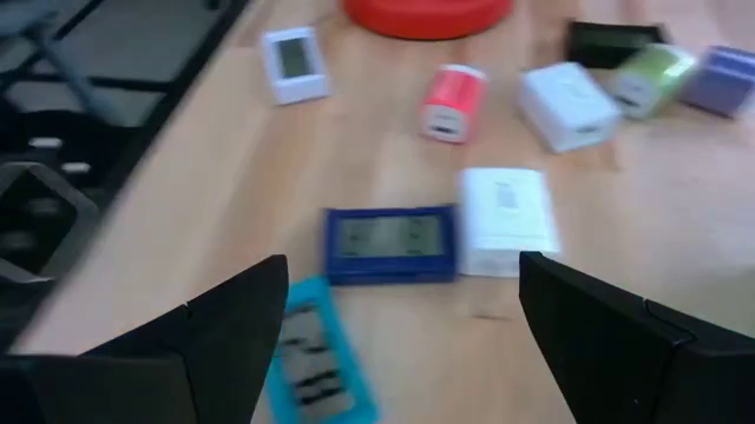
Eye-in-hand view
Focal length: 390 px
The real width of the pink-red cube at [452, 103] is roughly three centimetres.
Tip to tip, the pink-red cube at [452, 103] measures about four centimetres.
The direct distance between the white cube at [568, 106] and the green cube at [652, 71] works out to six centimetres.
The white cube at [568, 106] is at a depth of twenty-one centimetres.
